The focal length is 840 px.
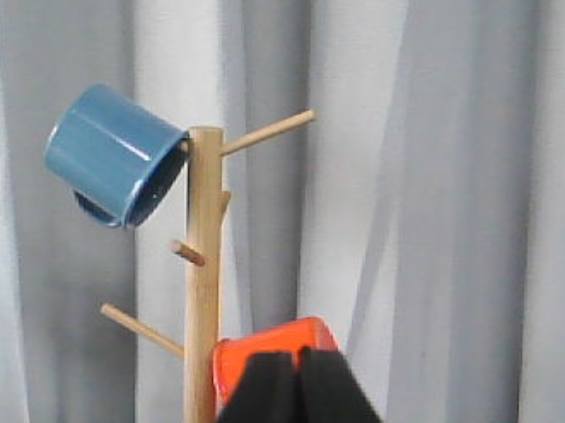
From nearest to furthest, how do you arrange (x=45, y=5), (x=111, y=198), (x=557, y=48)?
(x=111, y=198) < (x=557, y=48) < (x=45, y=5)

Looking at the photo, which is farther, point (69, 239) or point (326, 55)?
point (69, 239)

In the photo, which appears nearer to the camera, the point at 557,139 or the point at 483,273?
the point at 557,139

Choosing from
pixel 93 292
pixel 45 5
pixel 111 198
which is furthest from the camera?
pixel 93 292

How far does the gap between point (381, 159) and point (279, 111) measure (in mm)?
96

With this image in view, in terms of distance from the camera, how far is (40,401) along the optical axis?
0.720m

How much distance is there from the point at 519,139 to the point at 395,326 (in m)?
0.174

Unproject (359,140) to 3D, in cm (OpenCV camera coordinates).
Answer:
(5.8, -5.3, 63.1)

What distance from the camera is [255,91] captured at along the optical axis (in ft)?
2.181

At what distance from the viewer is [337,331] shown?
2.210 feet

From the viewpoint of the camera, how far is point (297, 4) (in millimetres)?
647

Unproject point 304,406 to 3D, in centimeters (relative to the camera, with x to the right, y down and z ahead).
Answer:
(0.3, 2.2, 9.6)

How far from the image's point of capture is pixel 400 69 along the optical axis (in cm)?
60.8

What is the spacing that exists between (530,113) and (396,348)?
0.209 meters

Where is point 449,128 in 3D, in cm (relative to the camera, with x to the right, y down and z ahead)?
(12.5, -6.2, 62.6)

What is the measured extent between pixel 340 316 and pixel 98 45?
291 mm

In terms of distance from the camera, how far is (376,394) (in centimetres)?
67.7

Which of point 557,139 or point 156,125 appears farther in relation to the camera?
point 557,139

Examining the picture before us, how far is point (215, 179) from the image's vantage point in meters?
0.525

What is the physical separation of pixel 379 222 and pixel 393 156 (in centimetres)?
5.3

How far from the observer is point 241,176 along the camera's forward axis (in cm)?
65.8

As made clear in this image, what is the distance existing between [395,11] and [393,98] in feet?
0.203

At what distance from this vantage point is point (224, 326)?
0.665 m
